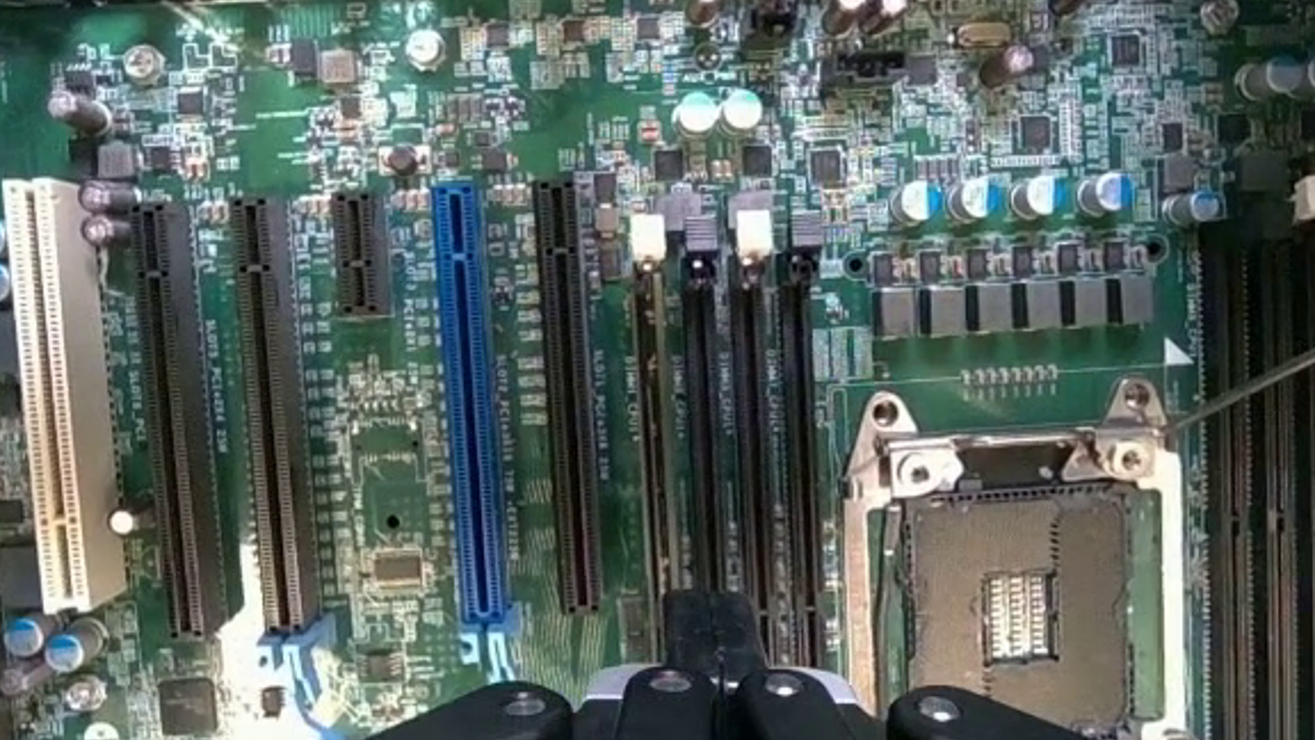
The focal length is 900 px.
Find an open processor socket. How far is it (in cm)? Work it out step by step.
Position in the image: (1021, 588)
Edge pixels: (845, 591), (1183, 573)
Size in pixels = √((1183 - 845)² + (591 - 573)²) = 338 px
Actual size ≈ 7.8 cm
Depth = focal length · actual size / size in pixels = 900 · 7.8 / 338 = 20.8 cm
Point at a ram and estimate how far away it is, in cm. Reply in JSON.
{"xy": [654, 448], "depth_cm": 19.4}
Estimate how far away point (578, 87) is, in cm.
19.1
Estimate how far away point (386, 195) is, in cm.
19.1
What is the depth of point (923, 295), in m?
0.193
